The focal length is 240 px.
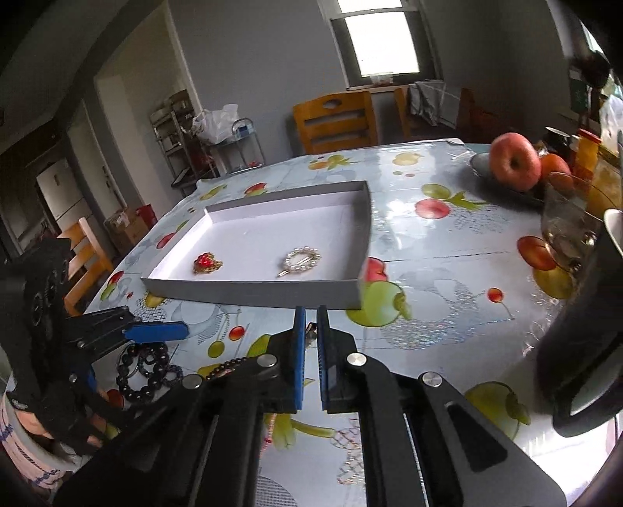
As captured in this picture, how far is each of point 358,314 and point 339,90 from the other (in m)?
1.311

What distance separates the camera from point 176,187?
2354 mm

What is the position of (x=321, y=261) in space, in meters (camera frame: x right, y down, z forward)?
(0.014, 0.006, 0.264)

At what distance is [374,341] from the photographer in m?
0.175

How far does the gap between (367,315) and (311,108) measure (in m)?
1.216

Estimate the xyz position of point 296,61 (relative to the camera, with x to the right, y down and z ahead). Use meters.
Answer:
(-0.067, -1.066, 0.998)

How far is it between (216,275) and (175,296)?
0.062 metres

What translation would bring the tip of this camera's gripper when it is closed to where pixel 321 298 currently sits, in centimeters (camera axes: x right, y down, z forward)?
(1.1, 0.0, 7.5)

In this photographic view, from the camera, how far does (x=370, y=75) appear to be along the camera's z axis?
0.978 meters

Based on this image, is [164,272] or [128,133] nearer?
[164,272]

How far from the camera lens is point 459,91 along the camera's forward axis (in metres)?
0.743

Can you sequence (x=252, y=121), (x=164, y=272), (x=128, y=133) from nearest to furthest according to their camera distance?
(x=164, y=272), (x=252, y=121), (x=128, y=133)

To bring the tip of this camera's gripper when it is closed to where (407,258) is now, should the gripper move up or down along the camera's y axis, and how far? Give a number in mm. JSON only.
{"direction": "up", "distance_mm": 34}

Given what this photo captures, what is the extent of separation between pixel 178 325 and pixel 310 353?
11.8 centimetres

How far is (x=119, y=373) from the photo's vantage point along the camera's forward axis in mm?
182

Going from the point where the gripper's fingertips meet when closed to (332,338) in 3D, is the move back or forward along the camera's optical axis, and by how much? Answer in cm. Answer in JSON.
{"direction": "back", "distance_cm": 3.6}

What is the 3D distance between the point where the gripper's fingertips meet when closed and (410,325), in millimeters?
95

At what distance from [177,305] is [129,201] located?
260.6 centimetres

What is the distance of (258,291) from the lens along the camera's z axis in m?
0.217

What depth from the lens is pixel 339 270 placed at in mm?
245

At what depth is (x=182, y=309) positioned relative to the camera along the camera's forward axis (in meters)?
0.263

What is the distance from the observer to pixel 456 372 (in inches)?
5.17

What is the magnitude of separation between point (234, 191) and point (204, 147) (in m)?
0.976

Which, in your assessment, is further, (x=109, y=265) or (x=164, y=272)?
(x=109, y=265)

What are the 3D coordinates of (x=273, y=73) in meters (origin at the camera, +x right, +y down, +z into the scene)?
(-0.194, -1.029, 1.059)

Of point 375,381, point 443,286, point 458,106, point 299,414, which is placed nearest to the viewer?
point 375,381

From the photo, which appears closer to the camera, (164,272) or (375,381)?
(375,381)
